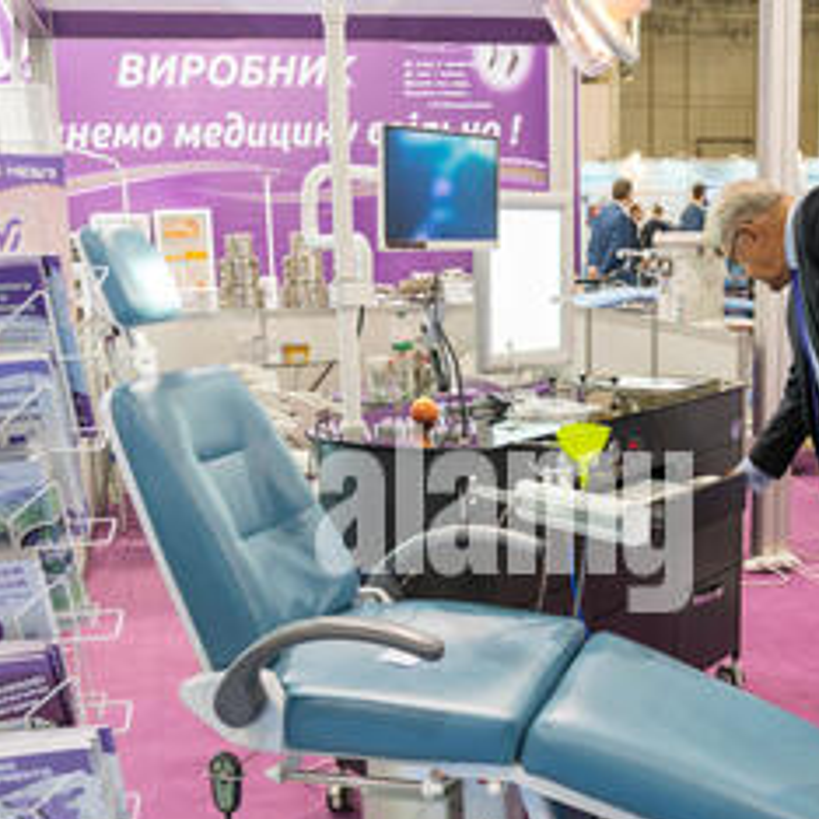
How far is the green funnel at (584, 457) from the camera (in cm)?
264.1
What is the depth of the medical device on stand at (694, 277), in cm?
455.9
